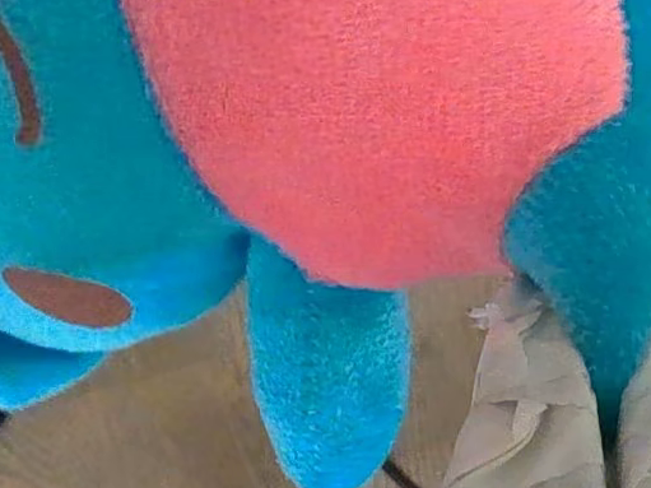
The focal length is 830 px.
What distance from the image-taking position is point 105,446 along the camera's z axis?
630mm

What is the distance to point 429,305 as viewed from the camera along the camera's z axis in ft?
2.016

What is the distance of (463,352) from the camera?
0.618 metres

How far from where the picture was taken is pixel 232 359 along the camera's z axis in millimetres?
626

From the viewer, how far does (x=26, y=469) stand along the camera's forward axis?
2.053ft

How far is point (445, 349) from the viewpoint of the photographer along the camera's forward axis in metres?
0.625

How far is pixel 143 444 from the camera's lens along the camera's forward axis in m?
0.633
